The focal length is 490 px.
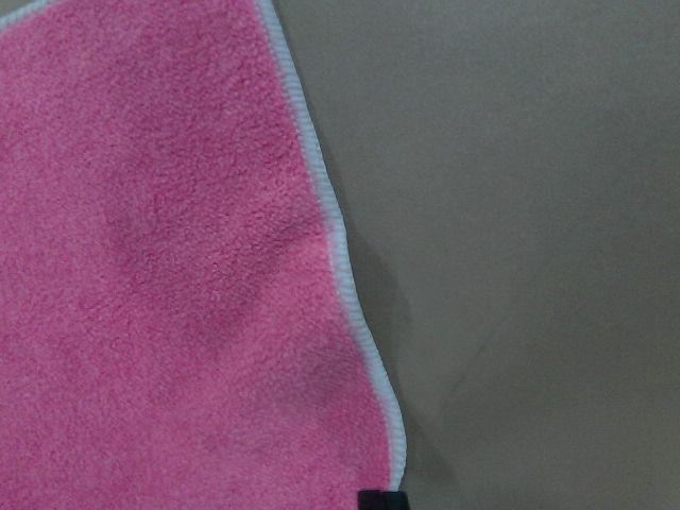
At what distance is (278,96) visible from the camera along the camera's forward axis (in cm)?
17.2

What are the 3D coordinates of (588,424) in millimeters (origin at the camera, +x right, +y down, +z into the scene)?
(79, 55, 157)

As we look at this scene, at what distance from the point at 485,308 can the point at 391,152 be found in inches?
2.38

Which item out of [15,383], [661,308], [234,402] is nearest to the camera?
[661,308]

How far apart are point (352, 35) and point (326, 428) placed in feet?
0.45

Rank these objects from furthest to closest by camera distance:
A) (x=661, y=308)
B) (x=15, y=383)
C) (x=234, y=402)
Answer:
1. (x=15, y=383)
2. (x=234, y=402)
3. (x=661, y=308)

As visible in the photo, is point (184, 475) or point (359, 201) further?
point (184, 475)

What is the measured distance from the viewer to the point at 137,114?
18.5 centimetres

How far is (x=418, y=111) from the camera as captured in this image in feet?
0.53

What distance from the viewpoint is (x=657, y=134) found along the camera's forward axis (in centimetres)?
14.6

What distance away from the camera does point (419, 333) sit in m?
0.17

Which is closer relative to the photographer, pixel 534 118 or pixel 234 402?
pixel 534 118

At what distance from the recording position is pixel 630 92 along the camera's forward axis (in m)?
0.15

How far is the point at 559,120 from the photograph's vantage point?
0.499 feet

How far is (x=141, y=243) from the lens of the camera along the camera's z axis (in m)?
0.19

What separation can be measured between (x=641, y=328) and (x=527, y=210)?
1.96 inches

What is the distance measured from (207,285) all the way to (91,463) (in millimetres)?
92

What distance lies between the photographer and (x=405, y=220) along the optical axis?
16.5 centimetres

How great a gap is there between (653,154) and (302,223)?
0.369 feet

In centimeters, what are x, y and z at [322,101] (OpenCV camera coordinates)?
(-0.6, -5.2, 16.9)

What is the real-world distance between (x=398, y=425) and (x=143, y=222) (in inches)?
4.76

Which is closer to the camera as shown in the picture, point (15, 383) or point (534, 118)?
point (534, 118)

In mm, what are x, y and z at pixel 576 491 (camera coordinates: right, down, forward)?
(77, 78, 159)
